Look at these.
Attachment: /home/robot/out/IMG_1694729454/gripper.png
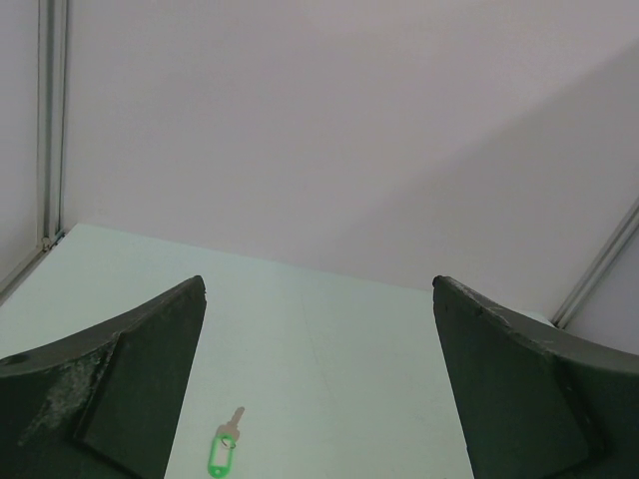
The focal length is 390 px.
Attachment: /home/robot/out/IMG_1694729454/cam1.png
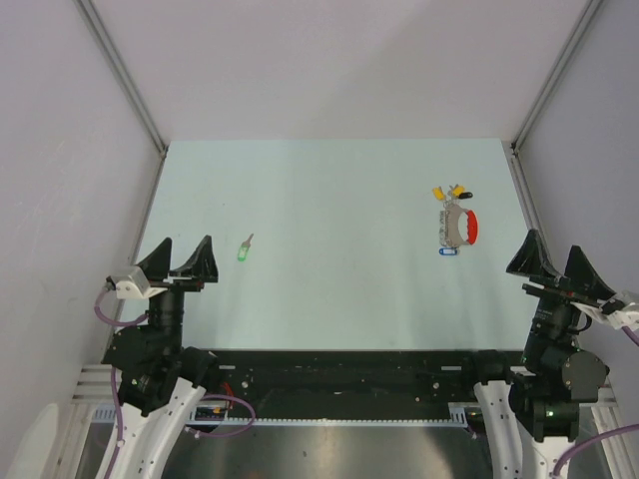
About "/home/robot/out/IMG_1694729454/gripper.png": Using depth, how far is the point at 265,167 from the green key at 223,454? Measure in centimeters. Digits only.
46.8
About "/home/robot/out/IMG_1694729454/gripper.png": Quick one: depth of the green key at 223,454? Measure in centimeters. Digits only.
41.6
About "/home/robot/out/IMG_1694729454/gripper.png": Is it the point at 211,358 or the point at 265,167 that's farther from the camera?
point at 265,167
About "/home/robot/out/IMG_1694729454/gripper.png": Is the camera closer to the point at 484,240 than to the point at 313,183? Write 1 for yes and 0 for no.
0
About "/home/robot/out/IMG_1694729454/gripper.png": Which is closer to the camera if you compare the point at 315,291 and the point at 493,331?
point at 493,331
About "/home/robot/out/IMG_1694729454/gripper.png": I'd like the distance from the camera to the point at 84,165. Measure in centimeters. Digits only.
65.9
